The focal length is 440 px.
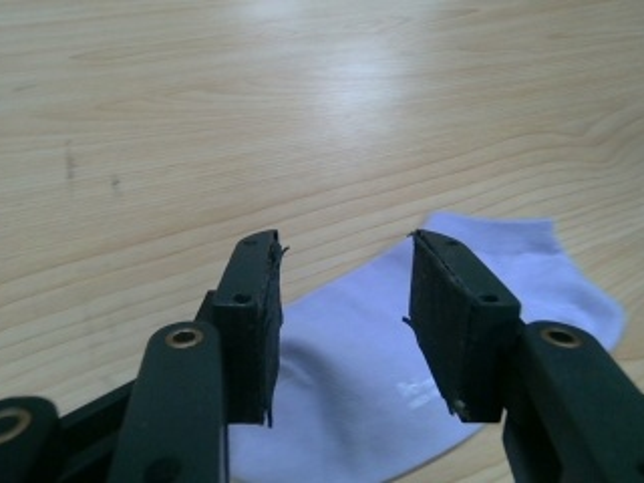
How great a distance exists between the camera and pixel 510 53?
1.133 ft

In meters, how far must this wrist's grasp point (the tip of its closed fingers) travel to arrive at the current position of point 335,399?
0.068

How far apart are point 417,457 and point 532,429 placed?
103mm

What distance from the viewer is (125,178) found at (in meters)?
0.220

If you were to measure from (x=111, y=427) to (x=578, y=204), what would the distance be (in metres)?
0.264

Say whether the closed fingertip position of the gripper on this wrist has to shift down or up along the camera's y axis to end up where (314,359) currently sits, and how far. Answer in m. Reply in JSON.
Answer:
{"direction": "down", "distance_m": 0.037}

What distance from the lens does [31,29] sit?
283 mm

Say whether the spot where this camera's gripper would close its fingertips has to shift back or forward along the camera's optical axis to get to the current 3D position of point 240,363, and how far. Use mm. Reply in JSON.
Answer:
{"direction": "back", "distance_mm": 38}

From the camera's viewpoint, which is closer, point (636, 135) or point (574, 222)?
point (574, 222)

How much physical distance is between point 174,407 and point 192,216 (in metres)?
0.165

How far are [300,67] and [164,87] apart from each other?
0.302 feet

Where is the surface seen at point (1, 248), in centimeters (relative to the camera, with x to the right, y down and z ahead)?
(-14.3, 0.3, 18.7)

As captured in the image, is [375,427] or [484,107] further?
[484,107]

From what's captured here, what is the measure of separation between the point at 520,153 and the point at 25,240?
0.900 feet

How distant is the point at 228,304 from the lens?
74 mm

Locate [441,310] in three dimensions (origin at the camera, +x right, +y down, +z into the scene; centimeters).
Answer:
(2.4, 1.4, 8.8)

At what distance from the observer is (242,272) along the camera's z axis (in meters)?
0.084

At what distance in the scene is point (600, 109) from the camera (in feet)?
1.033

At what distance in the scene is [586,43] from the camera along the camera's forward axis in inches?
14.56

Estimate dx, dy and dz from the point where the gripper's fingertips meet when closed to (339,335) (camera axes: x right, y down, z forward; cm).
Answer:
(0.2, 3.0, 6.4)

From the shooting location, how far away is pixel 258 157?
0.791 ft

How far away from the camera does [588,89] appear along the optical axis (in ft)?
1.077

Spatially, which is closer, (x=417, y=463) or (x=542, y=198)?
(x=417, y=463)

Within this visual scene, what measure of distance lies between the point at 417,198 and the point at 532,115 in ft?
0.405

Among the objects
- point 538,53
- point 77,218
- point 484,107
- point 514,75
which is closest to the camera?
point 77,218

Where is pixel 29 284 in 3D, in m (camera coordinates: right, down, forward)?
(-0.125, 0.018, 0.179)

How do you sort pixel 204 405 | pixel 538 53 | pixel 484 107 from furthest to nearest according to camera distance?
pixel 538 53 > pixel 484 107 > pixel 204 405
